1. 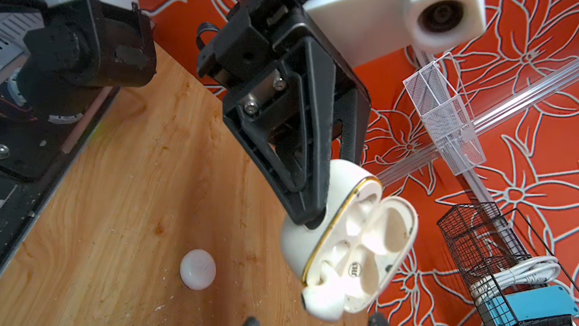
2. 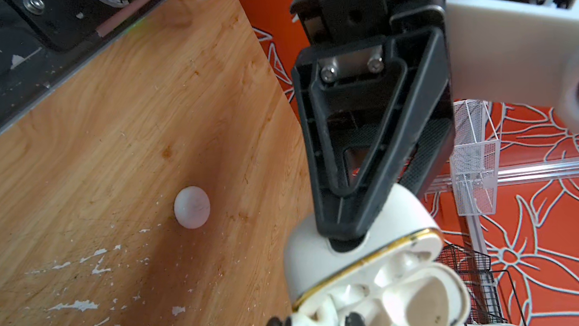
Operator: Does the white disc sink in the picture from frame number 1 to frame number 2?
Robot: no
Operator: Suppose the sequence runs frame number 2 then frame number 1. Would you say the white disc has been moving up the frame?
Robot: no
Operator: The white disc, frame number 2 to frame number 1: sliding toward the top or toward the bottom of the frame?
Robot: toward the bottom
